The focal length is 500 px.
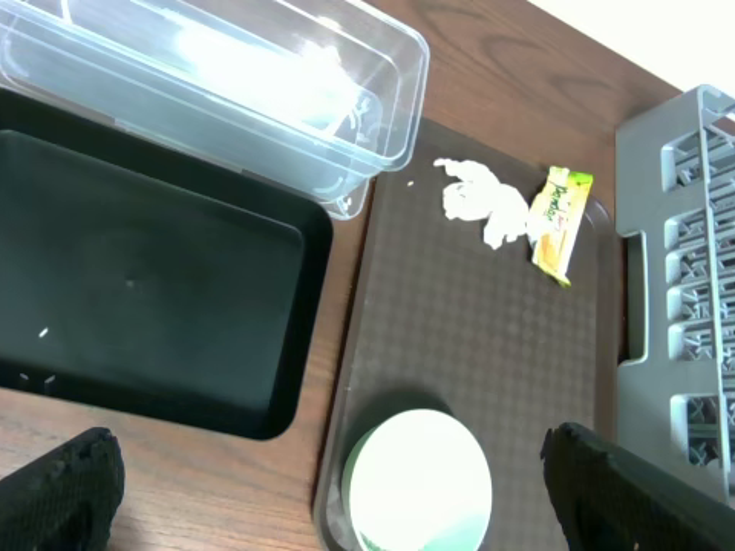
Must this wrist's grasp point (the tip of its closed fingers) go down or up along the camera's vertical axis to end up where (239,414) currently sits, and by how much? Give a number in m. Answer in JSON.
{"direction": "down", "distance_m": 0.070}

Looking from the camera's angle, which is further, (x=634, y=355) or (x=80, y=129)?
(x=634, y=355)

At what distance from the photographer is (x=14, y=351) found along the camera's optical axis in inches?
12.27

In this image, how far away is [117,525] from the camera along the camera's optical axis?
315mm

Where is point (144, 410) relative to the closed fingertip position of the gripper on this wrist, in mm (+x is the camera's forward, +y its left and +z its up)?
(243, 149, -62)

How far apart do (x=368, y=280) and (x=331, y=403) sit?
0.110 meters

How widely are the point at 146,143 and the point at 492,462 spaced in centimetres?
39.2

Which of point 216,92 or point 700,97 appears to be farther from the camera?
point 700,97

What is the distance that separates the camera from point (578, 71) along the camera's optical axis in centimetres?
64.5

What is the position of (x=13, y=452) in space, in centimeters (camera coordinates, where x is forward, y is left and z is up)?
(30.0, 22.8, -11.4)

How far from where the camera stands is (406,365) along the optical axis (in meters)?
0.435

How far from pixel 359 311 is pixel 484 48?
0.360 m

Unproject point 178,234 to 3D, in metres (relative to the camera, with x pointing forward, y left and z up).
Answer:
(0.376, 0.147, 0.032)

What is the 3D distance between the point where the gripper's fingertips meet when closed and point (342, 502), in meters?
0.314

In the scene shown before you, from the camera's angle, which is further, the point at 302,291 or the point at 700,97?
the point at 700,97

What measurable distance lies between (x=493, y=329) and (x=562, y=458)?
0.401 meters

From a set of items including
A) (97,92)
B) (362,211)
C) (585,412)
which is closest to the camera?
(97,92)

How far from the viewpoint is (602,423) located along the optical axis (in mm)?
518

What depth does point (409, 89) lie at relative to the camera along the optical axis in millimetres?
400

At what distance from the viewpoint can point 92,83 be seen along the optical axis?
32.6 cm

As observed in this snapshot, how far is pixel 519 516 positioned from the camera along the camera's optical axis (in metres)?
0.449

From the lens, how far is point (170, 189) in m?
0.382

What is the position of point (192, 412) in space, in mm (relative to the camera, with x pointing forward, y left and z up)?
(351, 127, -99)

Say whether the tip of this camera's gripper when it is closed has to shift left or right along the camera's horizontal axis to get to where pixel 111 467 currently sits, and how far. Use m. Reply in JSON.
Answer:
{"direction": "left", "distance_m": 0.040}

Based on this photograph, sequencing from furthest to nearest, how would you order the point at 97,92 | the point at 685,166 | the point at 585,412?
the point at 685,166
the point at 585,412
the point at 97,92

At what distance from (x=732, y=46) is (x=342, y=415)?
67.8cm

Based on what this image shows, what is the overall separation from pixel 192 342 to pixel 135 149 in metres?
0.150
